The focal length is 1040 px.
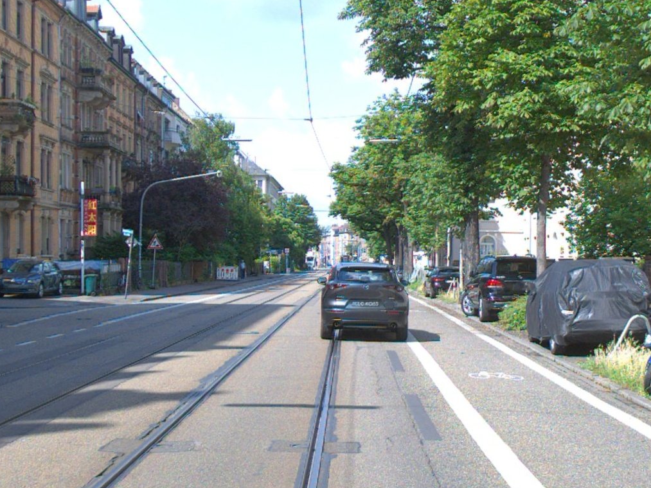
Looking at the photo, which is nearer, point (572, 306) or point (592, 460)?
point (592, 460)

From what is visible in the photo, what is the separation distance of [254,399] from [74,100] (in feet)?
189

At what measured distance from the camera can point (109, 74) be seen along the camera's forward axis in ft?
249

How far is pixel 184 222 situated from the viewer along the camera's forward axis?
71.1m

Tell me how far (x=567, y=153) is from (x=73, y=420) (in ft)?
62.0

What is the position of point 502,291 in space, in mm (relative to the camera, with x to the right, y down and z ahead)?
(4751, 1198, 27557)

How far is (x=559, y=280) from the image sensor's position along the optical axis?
18977 mm

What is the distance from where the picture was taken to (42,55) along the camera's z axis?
59781 millimetres

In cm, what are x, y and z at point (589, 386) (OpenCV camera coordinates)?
(359, 185, 1390)

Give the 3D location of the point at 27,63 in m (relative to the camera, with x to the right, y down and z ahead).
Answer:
(-15.91, -9.15, 56.44)

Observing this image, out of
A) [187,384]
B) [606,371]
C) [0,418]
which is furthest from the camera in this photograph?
[606,371]

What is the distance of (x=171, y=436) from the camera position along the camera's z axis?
9328 mm

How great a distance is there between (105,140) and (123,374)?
2139 inches

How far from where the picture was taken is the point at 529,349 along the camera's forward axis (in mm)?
19841

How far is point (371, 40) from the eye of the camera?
3611 centimetres

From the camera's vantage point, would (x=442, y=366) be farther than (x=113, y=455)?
Yes

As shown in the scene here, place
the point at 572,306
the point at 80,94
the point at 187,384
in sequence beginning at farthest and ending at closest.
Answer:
the point at 80,94, the point at 572,306, the point at 187,384

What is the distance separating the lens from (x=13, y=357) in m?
17.0

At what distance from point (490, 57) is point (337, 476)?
1824 cm

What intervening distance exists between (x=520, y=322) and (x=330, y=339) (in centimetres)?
649

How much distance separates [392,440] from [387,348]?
9.51 meters

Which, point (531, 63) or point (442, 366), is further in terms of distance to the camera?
point (531, 63)

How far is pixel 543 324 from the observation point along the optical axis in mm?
20081
